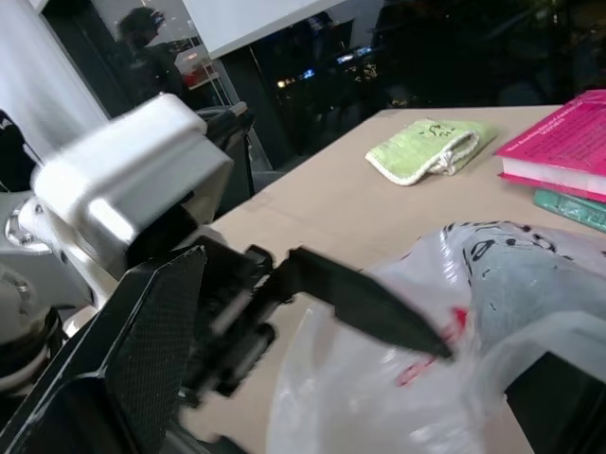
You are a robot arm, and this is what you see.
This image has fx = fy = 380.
Operator: Give me the range from the camera to the spot at pixel x=412, y=135. (Unit: centimeters) Just the number.
Robot: 57.5
Operator: What is the depth value of the spot at pixel x=489, y=161? (Unit: centimeters) Just the number.
Robot: 48.4
Operator: How far from the camera would you say the spot at pixel x=132, y=349 is? (Unit: centimeters) Just the number.
Robot: 6.2
